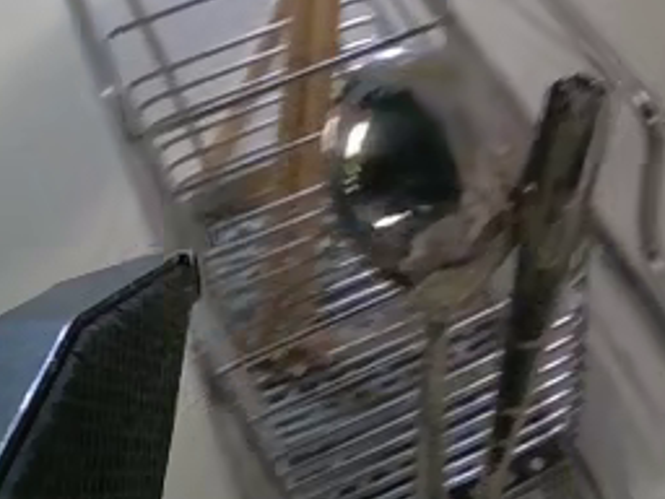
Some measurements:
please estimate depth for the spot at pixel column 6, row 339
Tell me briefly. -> I'd say 78 mm.
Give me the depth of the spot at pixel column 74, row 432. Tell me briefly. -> Roughly 73 mm from the viewpoint.
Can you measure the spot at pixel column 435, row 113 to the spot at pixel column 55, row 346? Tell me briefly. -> It's about 147 mm.
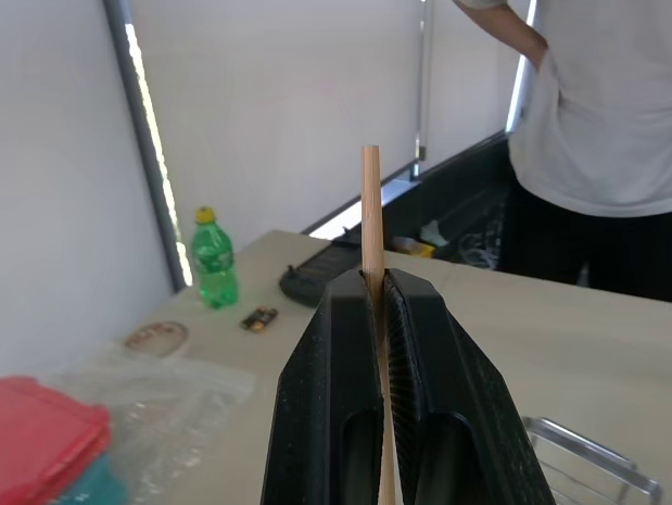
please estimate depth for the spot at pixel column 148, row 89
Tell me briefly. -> I'd say 847 mm.
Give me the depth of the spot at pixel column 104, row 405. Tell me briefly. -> Roughly 414 mm from the viewpoint.
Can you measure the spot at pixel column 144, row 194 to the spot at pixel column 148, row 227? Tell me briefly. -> It's about 72 mm.
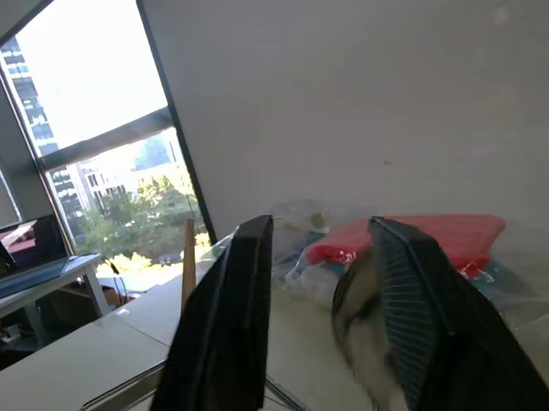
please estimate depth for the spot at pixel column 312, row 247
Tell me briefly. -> I'd say 493 mm.
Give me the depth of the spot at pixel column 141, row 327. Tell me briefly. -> Roughly 648 mm from the viewpoint.
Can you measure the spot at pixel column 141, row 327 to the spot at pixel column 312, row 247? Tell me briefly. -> It's about 386 mm.
